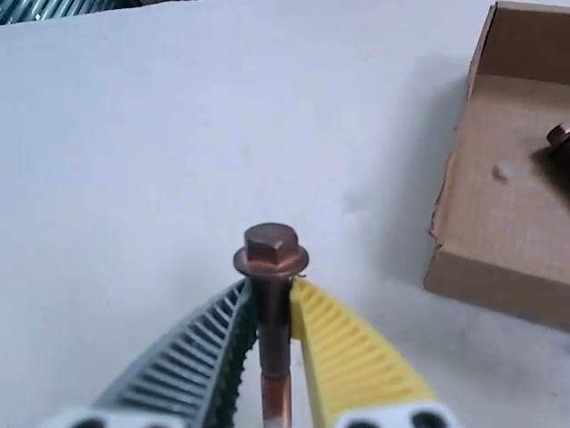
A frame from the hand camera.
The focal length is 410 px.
Tell me the distance between the camera and point (x=197, y=113).
A) 30.0cm
B) 98.6cm
C) 54.4cm
Answer:
A)
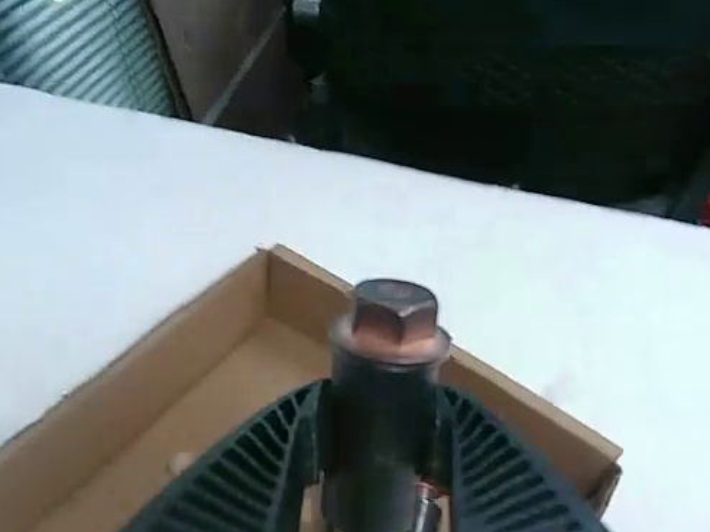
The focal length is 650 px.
Tell me the distance between the camera and point (x=6, y=334).
A) 13.8cm
B) 60.6cm
C) 6.6cm
D) 28.9cm
Answer:
D)
